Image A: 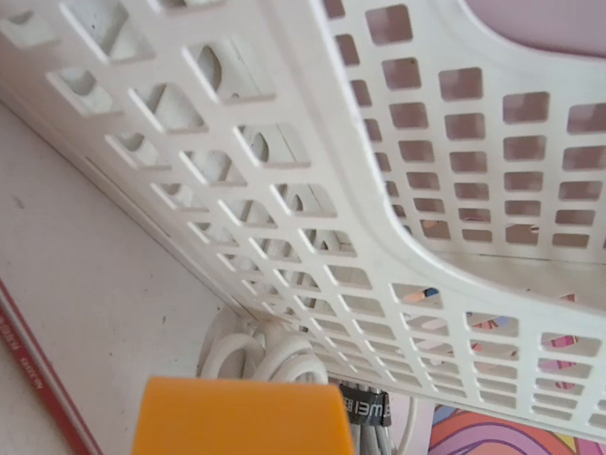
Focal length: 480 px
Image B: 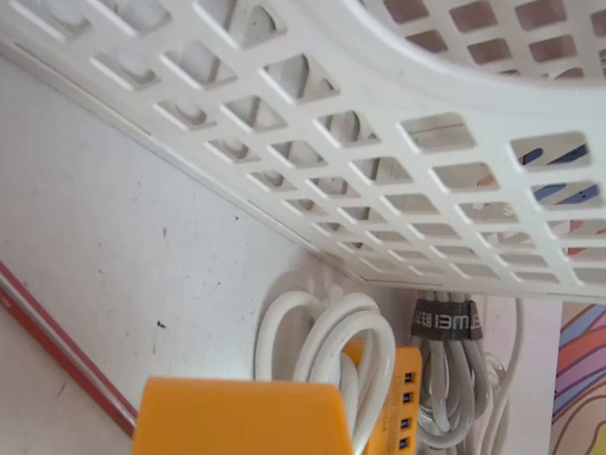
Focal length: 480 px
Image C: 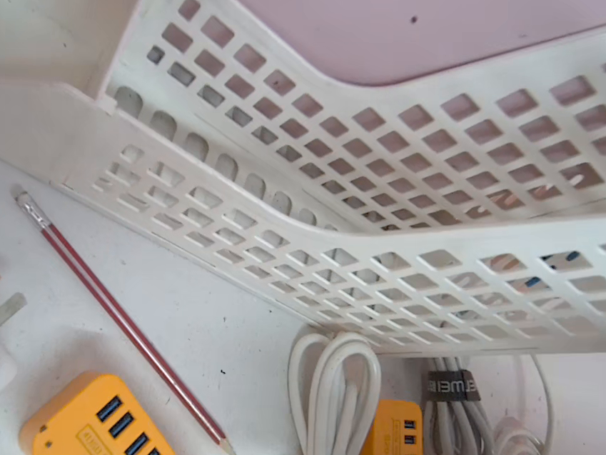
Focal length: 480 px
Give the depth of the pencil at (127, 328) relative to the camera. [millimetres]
It's about 246 mm away.
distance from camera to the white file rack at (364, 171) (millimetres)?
Approximately 315 mm.
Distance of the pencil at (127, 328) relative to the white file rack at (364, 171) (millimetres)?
171 mm
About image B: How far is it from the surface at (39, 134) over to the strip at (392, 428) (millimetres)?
The distance is about 197 mm.
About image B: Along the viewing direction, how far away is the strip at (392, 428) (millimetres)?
It's about 235 mm away.
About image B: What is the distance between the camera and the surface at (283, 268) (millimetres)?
Looks like 214 mm.
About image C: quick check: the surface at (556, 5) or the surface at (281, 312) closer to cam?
The surface at (556, 5) sits closer.
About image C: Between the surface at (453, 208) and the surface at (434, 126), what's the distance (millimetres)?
Estimated: 75 mm.
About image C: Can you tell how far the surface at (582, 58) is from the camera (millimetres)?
That's 225 mm.
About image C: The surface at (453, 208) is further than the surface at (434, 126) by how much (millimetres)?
Looks like 58 mm.
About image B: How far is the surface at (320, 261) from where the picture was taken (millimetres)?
I'd say 236 mm.
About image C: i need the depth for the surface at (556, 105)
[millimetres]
Somewhere near 245 mm.
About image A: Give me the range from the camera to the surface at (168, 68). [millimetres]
About 97 mm.
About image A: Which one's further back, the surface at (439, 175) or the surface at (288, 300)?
The surface at (439, 175) sits farther back.
